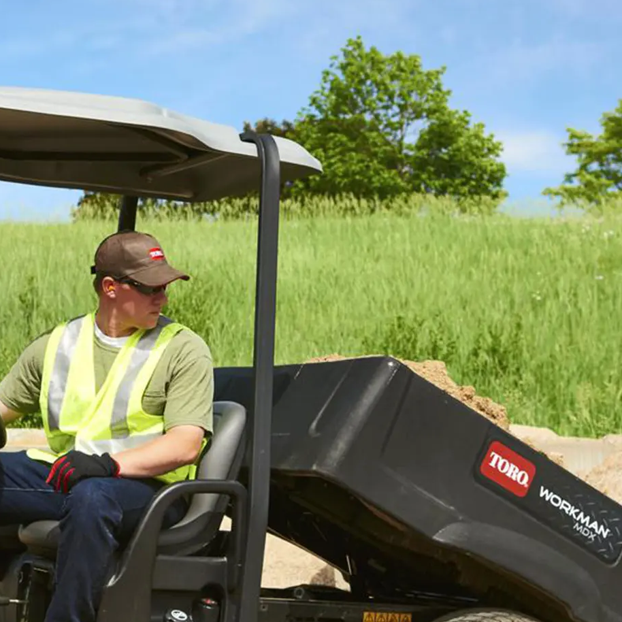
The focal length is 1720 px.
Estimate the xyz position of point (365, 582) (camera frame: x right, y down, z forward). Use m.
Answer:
(0.20, 1.00, 6.37)

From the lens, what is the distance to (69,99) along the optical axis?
524cm

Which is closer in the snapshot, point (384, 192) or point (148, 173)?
point (148, 173)

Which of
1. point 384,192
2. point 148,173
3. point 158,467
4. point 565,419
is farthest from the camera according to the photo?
point 384,192

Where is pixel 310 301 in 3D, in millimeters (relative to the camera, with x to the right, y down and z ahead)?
(-5, -100, 17412)

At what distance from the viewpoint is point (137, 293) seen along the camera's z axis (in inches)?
219

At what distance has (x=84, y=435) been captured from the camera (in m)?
5.50

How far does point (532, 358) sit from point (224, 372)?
9152 millimetres

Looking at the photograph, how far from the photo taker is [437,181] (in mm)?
52418

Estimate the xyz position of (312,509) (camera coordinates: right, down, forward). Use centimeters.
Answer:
(0, 68, 592)

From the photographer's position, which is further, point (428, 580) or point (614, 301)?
point (614, 301)

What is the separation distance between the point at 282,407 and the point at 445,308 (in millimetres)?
11573

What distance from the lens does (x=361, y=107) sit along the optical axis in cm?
5193

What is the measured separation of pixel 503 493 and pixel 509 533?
0.13 metres

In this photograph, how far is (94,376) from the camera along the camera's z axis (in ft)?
18.2

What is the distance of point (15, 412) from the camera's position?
585cm

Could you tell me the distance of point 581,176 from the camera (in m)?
57.7

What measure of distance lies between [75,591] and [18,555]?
0.52 metres

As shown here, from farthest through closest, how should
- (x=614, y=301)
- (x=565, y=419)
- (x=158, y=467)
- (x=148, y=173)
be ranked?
(x=614, y=301), (x=565, y=419), (x=148, y=173), (x=158, y=467)

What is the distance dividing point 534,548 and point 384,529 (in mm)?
502

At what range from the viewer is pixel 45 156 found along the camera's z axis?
20.0ft

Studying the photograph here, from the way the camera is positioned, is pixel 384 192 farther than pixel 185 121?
Yes

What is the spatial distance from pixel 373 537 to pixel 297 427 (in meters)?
0.56
